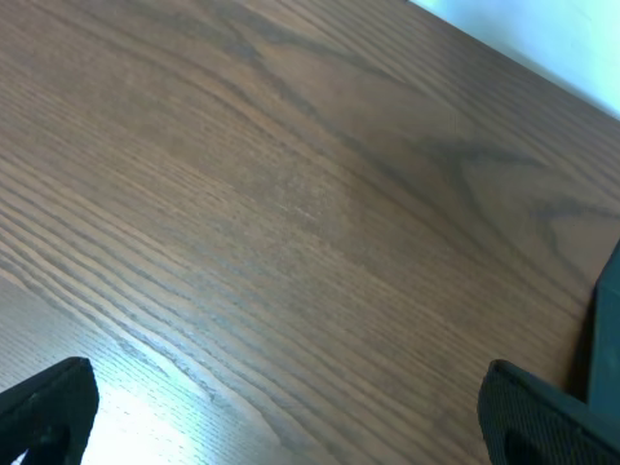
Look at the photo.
The distance from the camera to pixel (297, 277) is 32 centimeters.
As the crow flies, pixel (336, 260) to pixel (297, 277) is 3 centimeters.
Seen from the camera, pixel (483, 125) lies at a depth of 34 centimeters.
The range from the camera to pixel (615, 309) is 33 centimeters.
As the crow flies, pixel (370, 221) to pixel (517, 176) is 12 centimeters.
From where the picture was taken, pixel (336, 260) is about 32 centimeters away.
Judging by eye, pixel (200, 186) is 32 centimeters from the camera.
